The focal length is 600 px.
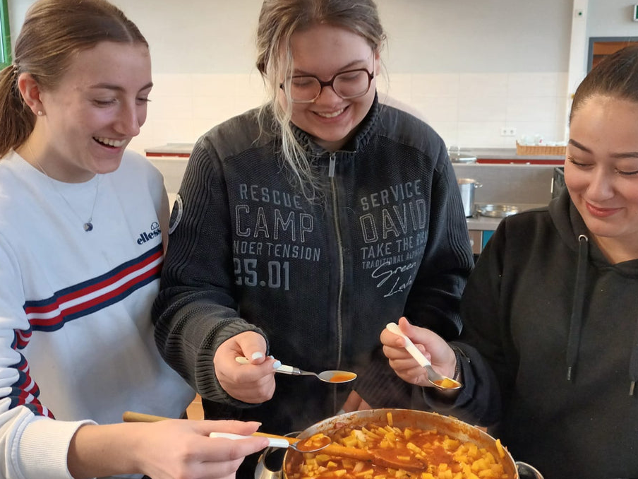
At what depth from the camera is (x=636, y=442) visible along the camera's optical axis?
3.56 feet

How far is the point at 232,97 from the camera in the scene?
718cm

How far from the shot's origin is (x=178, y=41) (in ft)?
23.4

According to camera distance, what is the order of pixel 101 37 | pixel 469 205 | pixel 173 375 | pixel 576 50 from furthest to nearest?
pixel 576 50
pixel 469 205
pixel 173 375
pixel 101 37

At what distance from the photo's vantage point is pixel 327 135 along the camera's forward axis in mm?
1295

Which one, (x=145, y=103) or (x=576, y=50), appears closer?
(x=145, y=103)

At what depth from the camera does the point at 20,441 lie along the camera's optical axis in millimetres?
949

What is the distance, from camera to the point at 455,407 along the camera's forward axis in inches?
49.0

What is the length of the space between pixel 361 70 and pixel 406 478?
0.79m

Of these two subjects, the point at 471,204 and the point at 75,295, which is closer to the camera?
the point at 75,295

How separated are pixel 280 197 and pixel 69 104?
47cm

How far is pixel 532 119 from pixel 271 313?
5.96 metres

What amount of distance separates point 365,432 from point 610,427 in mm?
455

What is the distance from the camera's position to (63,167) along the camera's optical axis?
1.27 metres

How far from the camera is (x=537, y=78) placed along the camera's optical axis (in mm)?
6519

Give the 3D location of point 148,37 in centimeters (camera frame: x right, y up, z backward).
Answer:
(-203, 241, -722)

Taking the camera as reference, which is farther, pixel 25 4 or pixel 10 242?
pixel 25 4

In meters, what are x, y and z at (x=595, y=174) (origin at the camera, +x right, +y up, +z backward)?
(0.48, 0.11, -1.03)

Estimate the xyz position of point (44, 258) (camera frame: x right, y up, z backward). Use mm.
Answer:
(-527, -37, -1175)

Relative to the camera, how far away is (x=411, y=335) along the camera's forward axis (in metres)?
1.17

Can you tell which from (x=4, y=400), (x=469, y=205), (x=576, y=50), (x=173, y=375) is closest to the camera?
(x=4, y=400)

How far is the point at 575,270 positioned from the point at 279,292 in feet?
2.09

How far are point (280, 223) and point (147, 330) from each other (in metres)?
0.39
